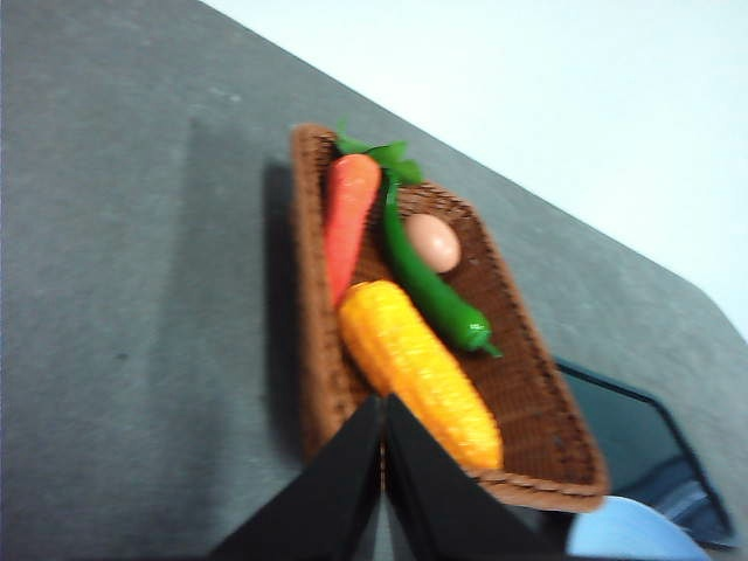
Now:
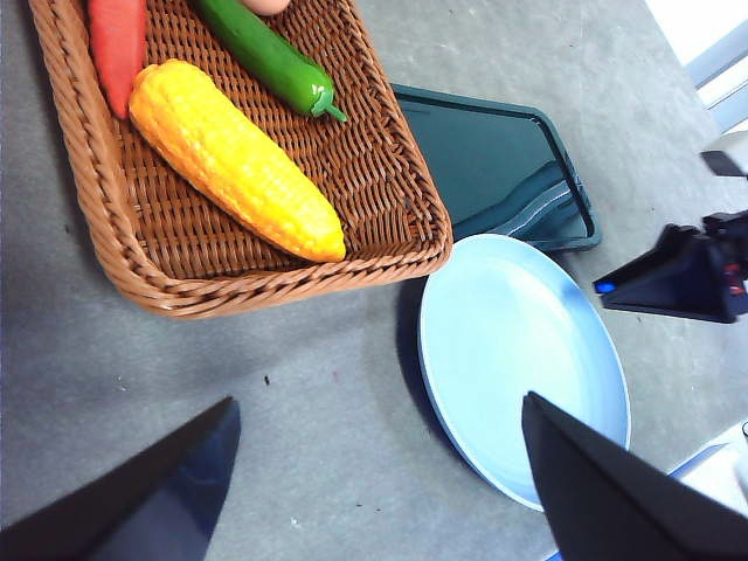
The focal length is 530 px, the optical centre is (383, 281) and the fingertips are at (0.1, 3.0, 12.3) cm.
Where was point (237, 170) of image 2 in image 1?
[419, 370]
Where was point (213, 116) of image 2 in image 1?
[408, 324]
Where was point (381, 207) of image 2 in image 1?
[531, 439]
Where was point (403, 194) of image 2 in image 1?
[554, 430]
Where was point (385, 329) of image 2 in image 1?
out of view
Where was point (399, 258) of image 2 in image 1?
[560, 486]
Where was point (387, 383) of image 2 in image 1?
out of view
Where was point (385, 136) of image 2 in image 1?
[535, 375]
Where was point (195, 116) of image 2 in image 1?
[394, 322]
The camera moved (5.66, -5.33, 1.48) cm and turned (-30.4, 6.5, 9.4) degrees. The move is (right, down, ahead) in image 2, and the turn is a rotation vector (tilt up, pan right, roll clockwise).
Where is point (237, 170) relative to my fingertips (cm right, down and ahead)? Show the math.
Same point in image 1: (419, 370)
Lens distortion: small
Without the rotation = (419, 370) rotated by (30.4, -6.5, -9.4) degrees = (348, 78)
Shift in x = 348 − 237 = 111 px
Pixels from centre = 348 − 383 = -35 px
Depth = (focal length × move right − pixels from centre × move ahead) / shift = (530 × 5.66 − (-35) × 1.48) / 111 = (2999.8 − (-51.8)) / 111 = 3051.6 / 111 = 27.5 cm
Right of the camera = (x − centre x) × depth / focal length = (237 − 383) × 27.5 / 530 = -7.6 cm
Down from the camera = (y − centre y) × depth / focal length = (170 − 281) × 27.5 / 530 = -5.8 cm
From the fingertips = (right, down, depth) − fingertips = (-7.6, -5.8, 27.5) − (0.1, 3.0, 12.3) = (-7.7, -8.8, 15.2) cm
If I closed now, would that point be between the fingertips? no
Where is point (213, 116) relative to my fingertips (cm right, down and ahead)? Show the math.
Same point in image 1: (408, 324)
Lens distortion: small
Without the rotation = (408, 324) rotated by (30.4, -6.5, -9.4) degrees = (328, 26)
Shift in x = 328 − 213 = 115 px
Pixels from centre = 328 − 383 = -55 px
Depth = (focal length × move right − pixels from centre × move ahead) / shift = (530 × 5.66 − (-55) × 1.48) / 115 = (2999.8 − (-81.4)) / 115 = 3081.2 / 115 = 26.8 cm
Right of the camera = (x − centre x) × depth / focal length = (213 − 383) × 26.8 / 530 = -8.6 cm
Down from the camera = (y − centre y) × depth / focal length = (116 − 281) × 26.8 / 530 = -8.3 cm
From the fingertips = (right, down, depth) − fingertips = (-8.6, -8.3, 26.8) − (0.1, 3.0, 12.3) = (-8.7, -11.3, 14.5) cm
If I closed now, would that point be between the fingertips? no
